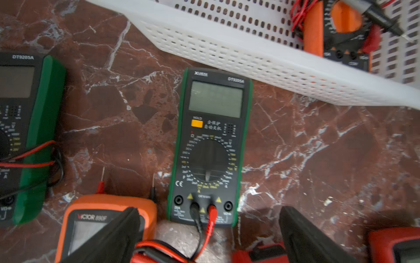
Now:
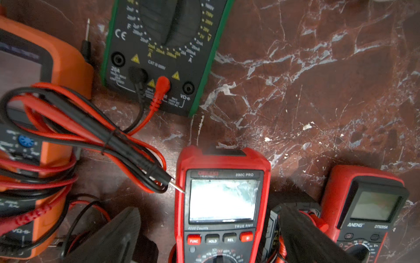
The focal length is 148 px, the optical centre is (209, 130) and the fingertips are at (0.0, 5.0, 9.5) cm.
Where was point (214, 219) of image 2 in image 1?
out of view
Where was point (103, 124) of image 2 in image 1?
[180, 261]
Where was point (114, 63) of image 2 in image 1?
[176, 203]
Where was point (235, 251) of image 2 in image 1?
out of view
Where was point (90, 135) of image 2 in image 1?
out of view
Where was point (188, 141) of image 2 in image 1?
[231, 242]
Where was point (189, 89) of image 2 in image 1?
[229, 206]
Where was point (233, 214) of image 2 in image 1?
out of view
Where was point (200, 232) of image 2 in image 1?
out of view
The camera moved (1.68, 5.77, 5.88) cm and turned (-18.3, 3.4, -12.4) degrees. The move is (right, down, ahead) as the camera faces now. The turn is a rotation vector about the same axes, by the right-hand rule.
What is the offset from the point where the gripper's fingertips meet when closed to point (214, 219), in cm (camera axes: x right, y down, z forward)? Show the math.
In image 1: out of view, so can't triangulate
Depth by eye ≈ 12.5 cm
Right of the camera ≈ 0.5 cm
Down from the camera ≈ 7.0 cm
From the fingertips = (right, down, depth) - fingertips = (0.5, 7.0, 12.5) - (0.0, 5.0, 9.5) = (0.5, 2.0, 3.0) cm
If I closed now, would that point be between the fingertips? no
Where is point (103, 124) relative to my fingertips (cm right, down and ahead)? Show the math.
In image 1: (180, 261)
Lens distortion: small, but non-square pixels can throw off triangulation
Depth by eye ≈ 9.5 cm
Right of the camera = (x - centre x) * depth / focal length = (103 - 209) * 9.5 / 148 = -6.8 cm
Down from the camera = (y - centre y) * depth / focal length = (124 - 130) * 9.5 / 148 = -0.4 cm
From the fingertips = (right, down, depth) - fingertips = (-6.8, -0.4, 9.5) - (0.0, 5.0, 9.5) = (-6.8, -5.4, 0.0) cm
If I closed now, would that point be between the fingertips? no
